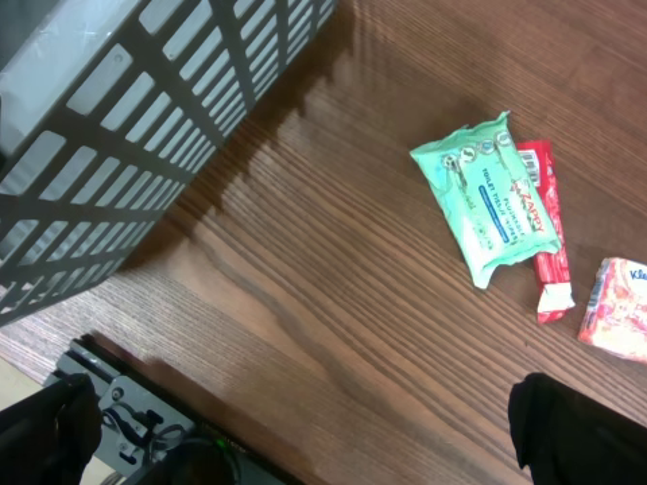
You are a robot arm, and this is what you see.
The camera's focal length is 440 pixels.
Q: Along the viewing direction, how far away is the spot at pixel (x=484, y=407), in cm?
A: It's about 37.4 cm away.
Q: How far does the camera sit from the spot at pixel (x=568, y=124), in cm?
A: Estimated at 38.0 cm.
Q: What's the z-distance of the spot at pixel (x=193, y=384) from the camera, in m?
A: Looks like 0.373 m.
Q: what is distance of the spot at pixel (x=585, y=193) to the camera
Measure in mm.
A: Estimated at 379 mm.
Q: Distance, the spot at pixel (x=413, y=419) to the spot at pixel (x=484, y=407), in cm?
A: I'd say 6.2 cm.
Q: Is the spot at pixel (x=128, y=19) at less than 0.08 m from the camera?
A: No.
